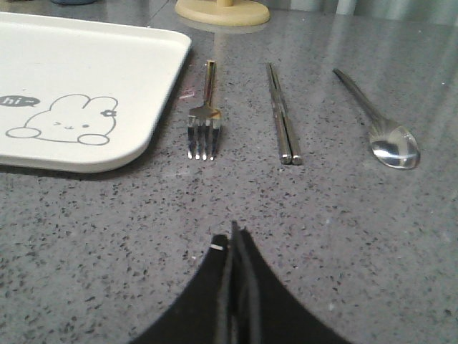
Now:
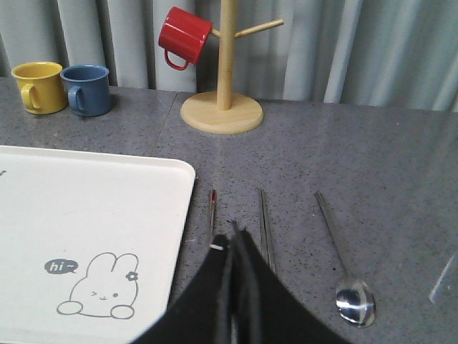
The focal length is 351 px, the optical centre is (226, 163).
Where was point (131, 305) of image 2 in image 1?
[105, 135]
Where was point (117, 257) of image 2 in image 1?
[91, 98]
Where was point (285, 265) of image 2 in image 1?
[301, 118]
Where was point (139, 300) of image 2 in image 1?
[116, 132]
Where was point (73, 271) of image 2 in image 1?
[32, 105]
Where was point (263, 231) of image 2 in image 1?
[273, 91]
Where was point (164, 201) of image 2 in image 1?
[152, 63]
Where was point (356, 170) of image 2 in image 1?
[379, 57]
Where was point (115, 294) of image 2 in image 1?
[85, 126]
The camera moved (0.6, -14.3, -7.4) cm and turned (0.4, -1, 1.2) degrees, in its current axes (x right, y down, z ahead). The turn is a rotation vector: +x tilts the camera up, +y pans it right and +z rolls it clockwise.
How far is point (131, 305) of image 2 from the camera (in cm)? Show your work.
Same point in image 1: (105, 135)
Lens distortion: small
Without the rotation = (105, 135) rotated by (-0.4, 1, -1.2) degrees = (111, 140)
Shift in y = 140 - 305 = -165 px
Pixels from centre = 140 - 163 = -23 px
Depth = (focal length × move down - pixels from centre × move ahead) / shift = (351 × (-14.3) - (-23) × (-7.4)) / (-165) = (-5019.3 - 170.2) / (-165) = -5189.5 / (-165) = 31.5 cm
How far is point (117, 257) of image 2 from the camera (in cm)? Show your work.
Same point in image 1: (91, 98)
Lens distortion: small
Without the rotation = (91, 98) rotated by (-0.4, 1, -1.2) degrees = (97, 104)
Shift in y = 104 - 257 = -153 px
Pixels from centre = 104 - 163 = -59 px
Depth = (focal length × move down - pixels from centre × move ahead) / shift = (351 × (-14.3) - (-59) × (-7.4)) / (-153) = (-5019.3 - 436.6) / (-153) = -5455.9 / (-153) = 35.7 cm
